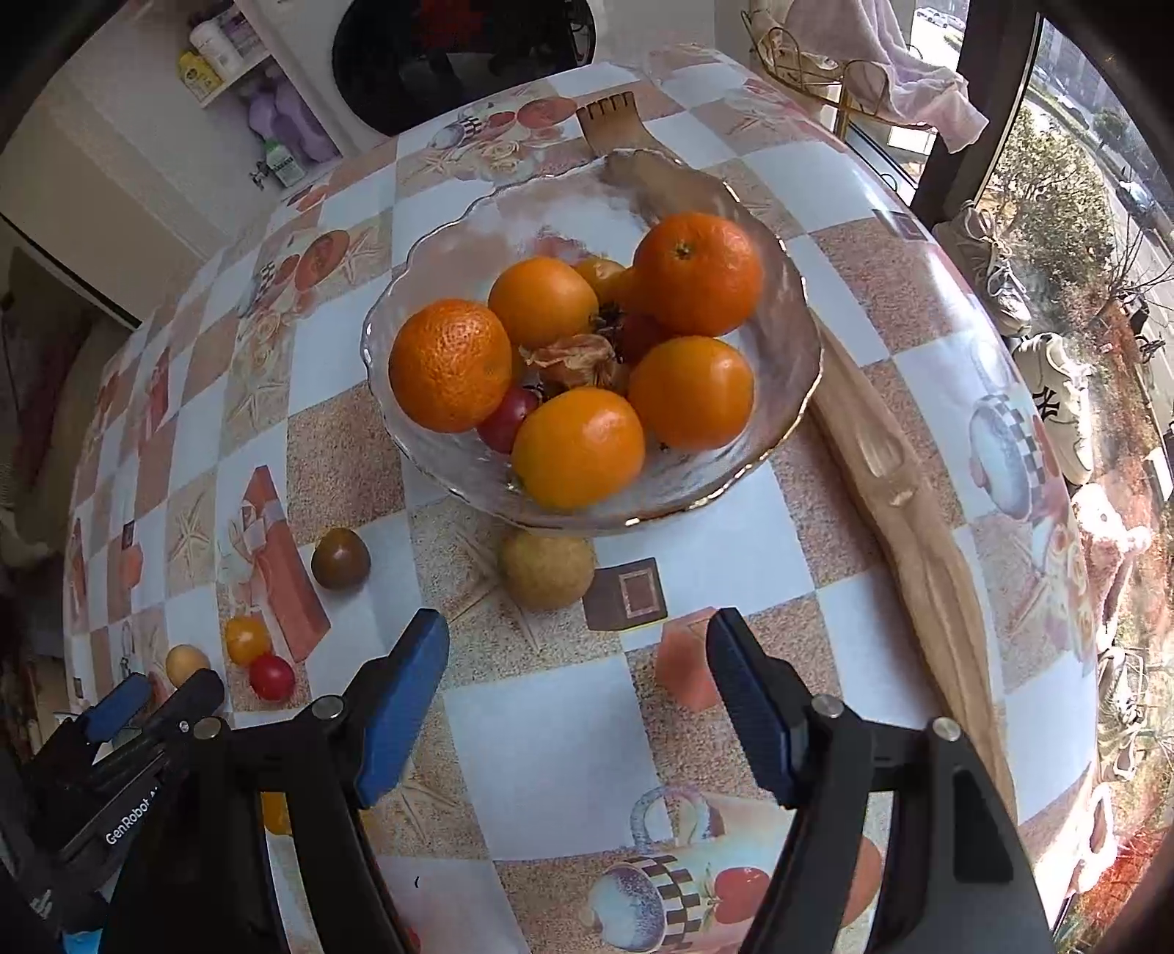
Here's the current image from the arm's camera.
1. From the long carved wooden utensil located at (903,506), is the shiny red tomato located at (272,677) down or up in the frame?
down
2. Right or left? Which way must the shiny red tomato located at (272,677) be moved for it to appear horizontally centred in the photo?
right
3. Robot gripper fingers open to 6 centimeters: is the rough-skinned tan fruit located at (546,571) narrow enough to fit between them? True or false?
True.
4. Horizontally, relative to the rough-skinned tan fruit located at (546,571), is the shiny red tomato located at (272,677) left or right in the picture?
left
5. Direction check: does moving the long carved wooden utensil located at (903,506) to the yellow tomato located at (246,639) mean going left or right in the image?
left
